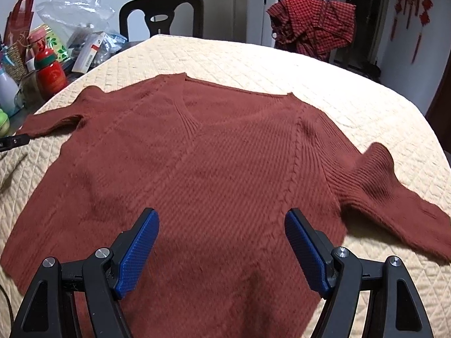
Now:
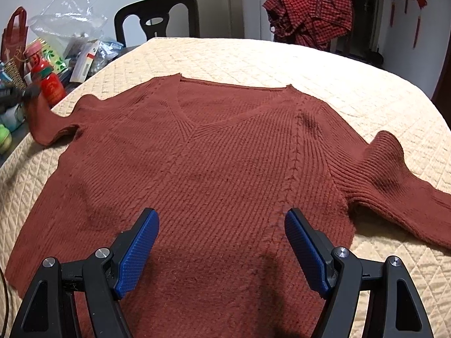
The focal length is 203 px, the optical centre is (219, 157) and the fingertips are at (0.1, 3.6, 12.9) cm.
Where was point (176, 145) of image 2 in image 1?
[181, 142]
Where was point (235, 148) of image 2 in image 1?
[238, 149]
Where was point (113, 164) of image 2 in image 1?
[119, 156]
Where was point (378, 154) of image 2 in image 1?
[370, 164]
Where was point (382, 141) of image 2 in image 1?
[374, 152]
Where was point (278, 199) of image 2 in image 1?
[277, 198]
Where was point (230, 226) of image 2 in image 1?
[234, 220]
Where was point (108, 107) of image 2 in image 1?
[112, 100]
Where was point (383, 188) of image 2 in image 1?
[373, 194]
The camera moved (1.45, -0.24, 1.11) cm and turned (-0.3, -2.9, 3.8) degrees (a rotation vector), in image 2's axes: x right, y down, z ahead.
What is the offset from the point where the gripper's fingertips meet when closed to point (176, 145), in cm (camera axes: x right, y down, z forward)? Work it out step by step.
Match in image 1: (181, 142)
Lens distortion: small
Without the rotation = (181, 142) rotated by (0.3, 2.9, -3.8) degrees = (191, 143)
Parallax in x = 191 − 176 = 15 px
Pixels from centre = 191 − 219 = -28 px
Depth = (focal length × move right − pixels from centre × move ahead) ÷ parallax = (203 × 1.45 − (-28) × 1.11) ÷ 15 = (294.35 − (-31.08)) ÷ 15 = 325.43 ÷ 15 = 21.7 cm
Right of the camera ≈ -4.7 cm
Down from the camera ≈ -1.4 cm
From the fingertips = (right, down, depth) − fingertips = (-4.7, -1.4, 21.7) − (0.1, 3.6, 12.9) = (-4.8, -5.0, 8.8) cm
Between the fingers? no
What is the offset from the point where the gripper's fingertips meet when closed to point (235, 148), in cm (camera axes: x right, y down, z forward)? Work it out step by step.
Match in image 1: (238, 149)
Lens distortion: small
Without the rotation = (238, 149) rotated by (0.3, 2.9, -3.8) degrees = (248, 146)
Parallax in x = 248 − 235 = 13 px
Pixels from centre = 248 − 219 = 29 px
Depth = (focal length × move right − pixels from centre × move ahead) ÷ parallax = (203 × 1.45 − 29 × 1.11) ÷ 13 = (294.35 − 32.19) ÷ 13 = 262.16 ÷ 13 = 20.2 cm
Right of the camera = (x − centre x) × depth ÷ focal length = (235 − 219) × 20.2 ÷ 203 = 1.6 cm
Down from the camera = (y − centre y) × depth ÷ focal length = (148 − 157) × 20.2 ÷ 203 = -0.9 cm
From the fingertips = (right, down, depth) − fingertips = (1.6, -0.9, 20.2) − (0.1, 3.6, 12.9) = (1.5, -4.5, 7.3) cm
Between the fingers? no
